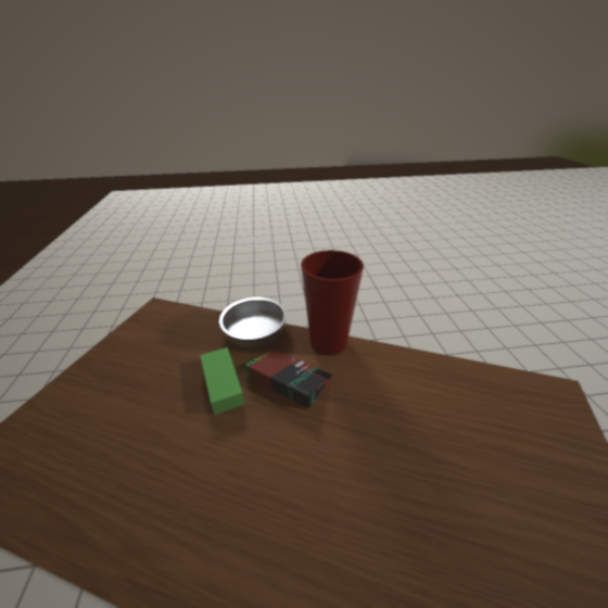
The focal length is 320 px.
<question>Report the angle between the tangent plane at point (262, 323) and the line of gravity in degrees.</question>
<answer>90</answer>
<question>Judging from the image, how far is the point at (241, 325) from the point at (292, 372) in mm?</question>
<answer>115</answer>
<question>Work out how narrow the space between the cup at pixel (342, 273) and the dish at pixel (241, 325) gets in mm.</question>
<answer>33</answer>
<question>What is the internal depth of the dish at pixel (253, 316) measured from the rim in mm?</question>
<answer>17</answer>
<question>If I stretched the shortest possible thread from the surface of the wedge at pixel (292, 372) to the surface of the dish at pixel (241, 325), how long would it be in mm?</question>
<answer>9</answer>
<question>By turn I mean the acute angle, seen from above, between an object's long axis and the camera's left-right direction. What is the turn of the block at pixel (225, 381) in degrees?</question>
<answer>67</answer>
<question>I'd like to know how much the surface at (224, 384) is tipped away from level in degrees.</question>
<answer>0</answer>
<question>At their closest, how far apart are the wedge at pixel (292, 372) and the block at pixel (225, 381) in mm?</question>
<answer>12</answer>
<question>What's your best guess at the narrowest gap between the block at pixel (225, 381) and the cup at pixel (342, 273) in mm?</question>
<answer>97</answer>
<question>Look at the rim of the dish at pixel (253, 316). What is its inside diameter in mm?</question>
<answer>80</answer>
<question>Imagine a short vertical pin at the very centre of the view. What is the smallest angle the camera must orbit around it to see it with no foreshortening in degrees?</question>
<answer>36</answer>
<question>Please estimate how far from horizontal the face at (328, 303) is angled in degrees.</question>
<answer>85</answer>
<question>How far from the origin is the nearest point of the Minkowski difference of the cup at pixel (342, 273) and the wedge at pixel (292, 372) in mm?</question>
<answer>22</answer>
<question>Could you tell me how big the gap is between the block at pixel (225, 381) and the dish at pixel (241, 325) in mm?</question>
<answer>16</answer>
